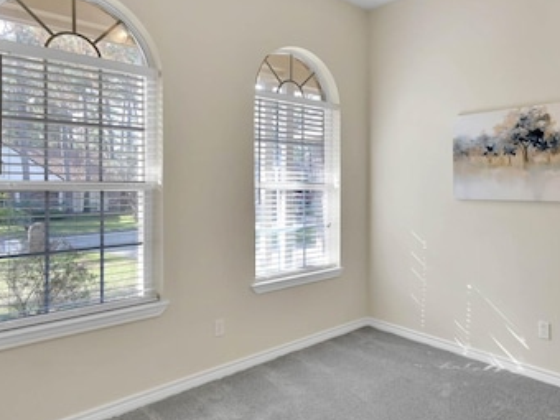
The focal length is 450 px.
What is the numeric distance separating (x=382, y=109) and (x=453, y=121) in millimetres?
787

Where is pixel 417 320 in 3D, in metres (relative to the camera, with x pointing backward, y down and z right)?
(-3.74, 0.94, 1.19)

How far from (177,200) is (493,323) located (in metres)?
2.39

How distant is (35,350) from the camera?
8.67 ft

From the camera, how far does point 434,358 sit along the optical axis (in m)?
3.35

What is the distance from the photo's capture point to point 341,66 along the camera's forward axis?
3.89 m

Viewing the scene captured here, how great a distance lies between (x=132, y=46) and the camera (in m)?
2.95

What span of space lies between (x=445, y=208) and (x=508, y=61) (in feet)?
3.94

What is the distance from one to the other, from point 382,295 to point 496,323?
1136 millimetres

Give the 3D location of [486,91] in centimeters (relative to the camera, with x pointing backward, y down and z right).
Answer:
(-309, -89, 154)

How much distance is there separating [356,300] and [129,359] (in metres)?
1.99

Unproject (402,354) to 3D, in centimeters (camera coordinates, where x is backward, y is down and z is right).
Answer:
(-345, 112, 97)

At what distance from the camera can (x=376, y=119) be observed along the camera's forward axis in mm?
4021

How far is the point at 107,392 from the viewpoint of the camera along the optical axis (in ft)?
9.43

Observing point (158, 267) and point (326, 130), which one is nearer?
point (158, 267)

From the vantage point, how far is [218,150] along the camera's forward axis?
321 centimetres

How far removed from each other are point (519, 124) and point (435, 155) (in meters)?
0.76

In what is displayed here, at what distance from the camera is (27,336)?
2.59m

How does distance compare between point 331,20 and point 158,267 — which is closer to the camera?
point 158,267

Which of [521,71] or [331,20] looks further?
[331,20]

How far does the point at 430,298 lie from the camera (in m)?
3.61
